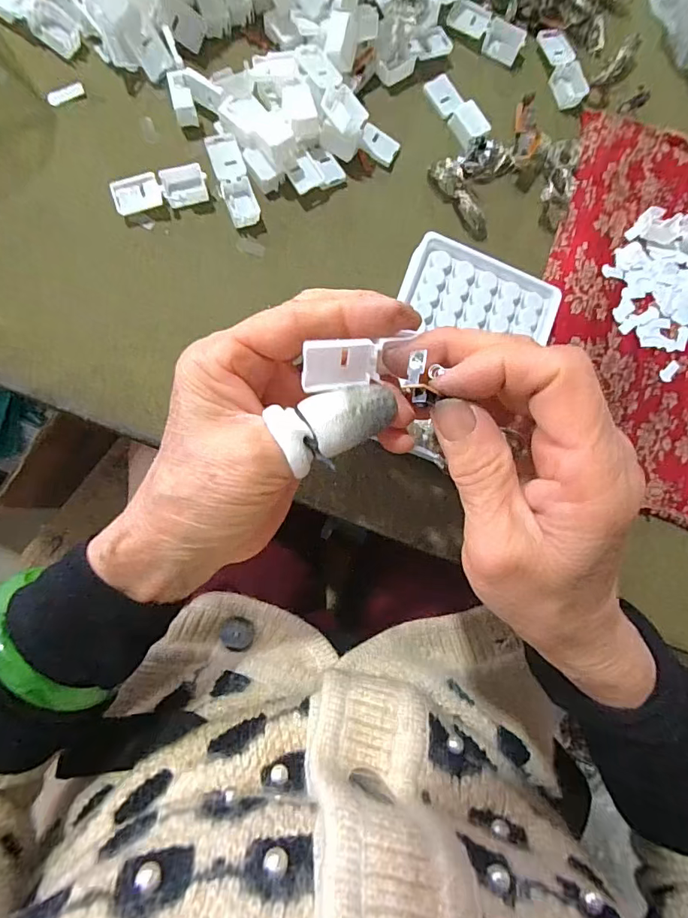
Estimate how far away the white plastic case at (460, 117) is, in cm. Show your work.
Edges: (435, 78), (478, 139)
Actual size ~ 5.2 cm
Size in the image = sqrt((478 - 435)**2 + (139 - 78)**2) = 75 px
Focal length ~ 470 px
Distance from the camera = focal length * actual size / size in the image = 470 * 5.2 / 75 = 32.6 cm
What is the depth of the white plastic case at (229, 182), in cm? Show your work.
Edges: (217, 135), (248, 228)
Actual size ~ 6.2 cm
Size in the image = sqrt((248 - 217)**2 + (228 - 135)**2) = 98 px
Distance from the camera = focal length * actual size / size in the image = 470 * 6.2 / 98 = 29.7 cm
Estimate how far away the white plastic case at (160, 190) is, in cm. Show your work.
Edges: (113, 202), (207, 182)
Actual size ~ 5.9 cm
Size in the image = sqrt((207 - 113)**2 + (202 - 182)**2) = 96 px
Distance from the camera = focal length * actual size / size in the image = 470 * 5.9 / 96 = 28.9 cm
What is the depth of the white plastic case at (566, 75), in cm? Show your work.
Edges: (546, 29), (577, 107)
Actual size ~ 6.0 cm
Size in the image = sqrt((577 - 546)**2 + (107 - 29)**2) = 84 px
Distance from the camera = focal length * actual size / size in the image = 470 * 6.0 / 84 = 33.6 cm
